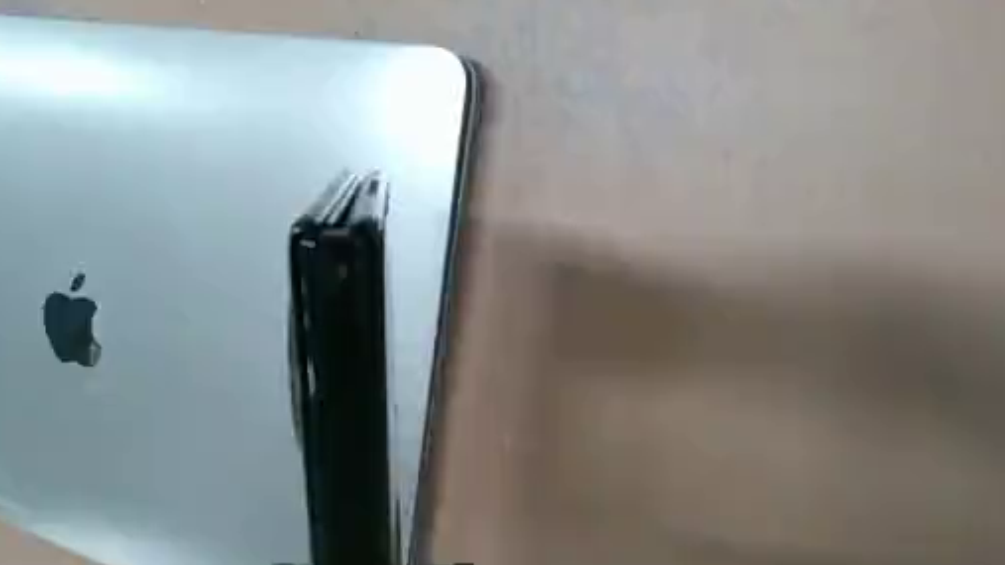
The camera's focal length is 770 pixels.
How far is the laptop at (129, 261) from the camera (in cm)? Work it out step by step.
Physical span ~ 21.1 cm
Endpoints: (106, 564), (147, 26)
Apparent span = sqrt((147 - 106)**2 + (564 - 26)**2) = 540 px
Distance from the camera = focal length * physical span / apparent span = 770 * 21.1 / 540 = 30.1 cm
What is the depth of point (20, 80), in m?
0.282
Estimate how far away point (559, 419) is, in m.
0.234
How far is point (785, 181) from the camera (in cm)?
19.7
